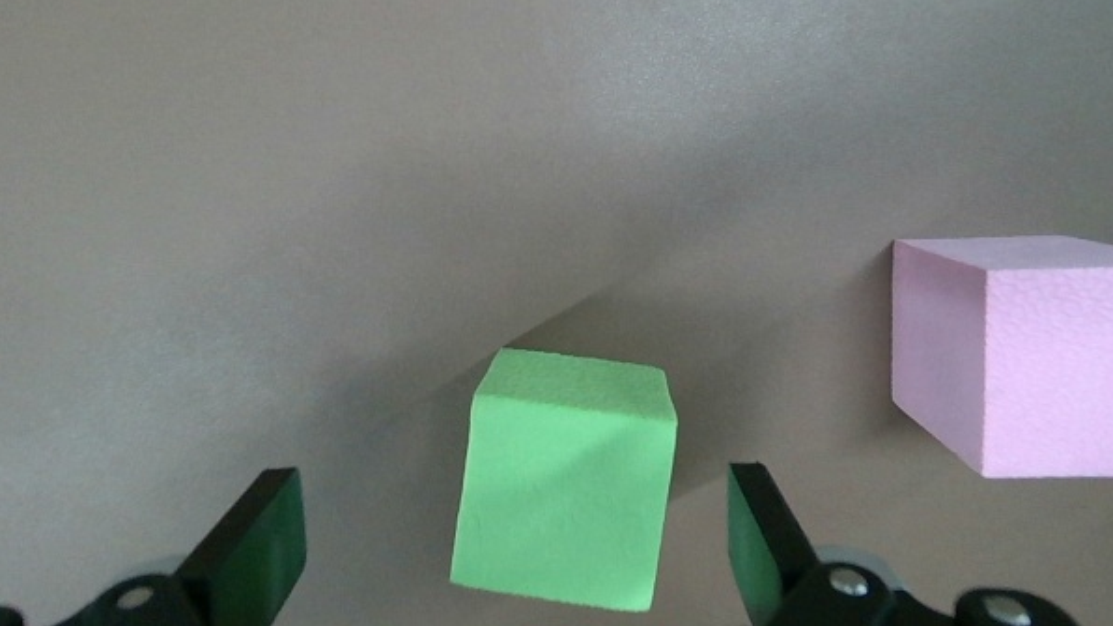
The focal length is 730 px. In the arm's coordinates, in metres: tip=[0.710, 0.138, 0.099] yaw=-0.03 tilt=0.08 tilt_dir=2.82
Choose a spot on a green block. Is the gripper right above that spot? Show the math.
Green block: pixel (570, 434)
Where the gripper would land: (540, 397)
Gap right in the picture ≈ 0.009 m
Gap up in the picture ≈ -0.009 m
Picture right, in the arm's axes = (cos(yaw), sin(yaw)) = (cos(-0.03), sin(-0.03)) = (1.000, -0.030)
Picture up, in the arm's axes = (-sin(yaw), cos(yaw)) = (0.030, 1.000)
Move = gap right * picture right + gap up * picture up = 0.009 * (1.000, -0.030) + (-0.009) * (0.030, 1.000) = (0.009, -0.009) m
New position = tip + move = (0.710, 0.138) + (0.009, -0.009) = (0.719, 0.129) m
Length of the move = sqrt(0.009^2 + (-0.009)^2) = 0.013 m
Lined up (within 0.02 m)? 0.013 < 0.02, so yes
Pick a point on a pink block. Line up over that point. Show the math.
Pink block: pixel (1022, 335)
Where the gripper would land: (540, 397)
Gap right in the picture ≈ 0.135 m
Gap up in the picture ≈ 0.021 m
Picture right, in the arm's axes = (cos(yaw), sin(yaw)) = (cos(-0.03), sin(-0.03)) = (1.000, -0.030)
Picture up, in the arm's axes = (-sin(yaw), cos(yaw)) = (0.030, 1.000)
Move = gap right * picture right + gap up * picture up = 0.135 * (1.000, -0.030) + 0.021 * (0.030, 1.000) = (0.136, 0.017) m
New position = tip + move = (0.710, 0.138) + (0.136, 0.017) = (0.846, 0.155) m
Length of the move = sqrt(0.136^2 + 0.017^2) = 0.137 m
Lined up already (within 0.02 m)? 0.137 >= 0.02, so no
